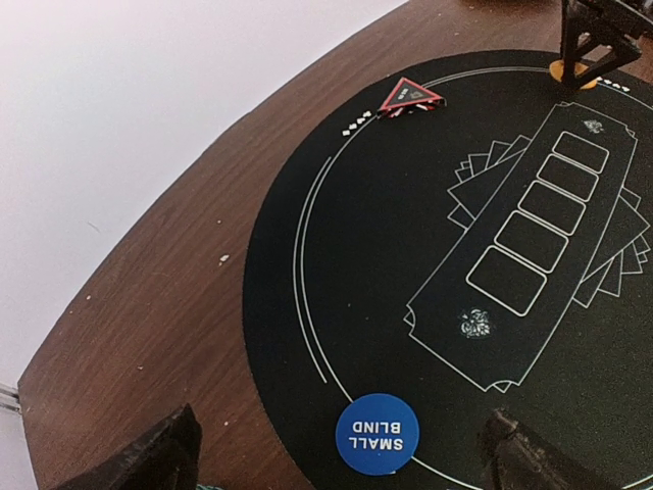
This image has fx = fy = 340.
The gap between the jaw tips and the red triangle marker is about 31 centimetres.
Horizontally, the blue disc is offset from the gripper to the right.
